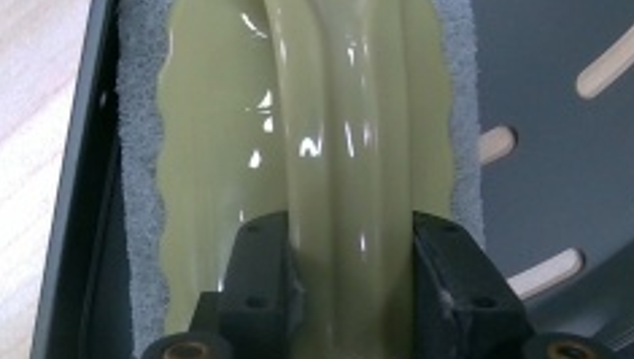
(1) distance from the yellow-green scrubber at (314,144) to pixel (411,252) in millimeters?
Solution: 24
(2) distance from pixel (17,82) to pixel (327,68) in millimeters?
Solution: 93
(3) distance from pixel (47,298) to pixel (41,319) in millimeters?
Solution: 5
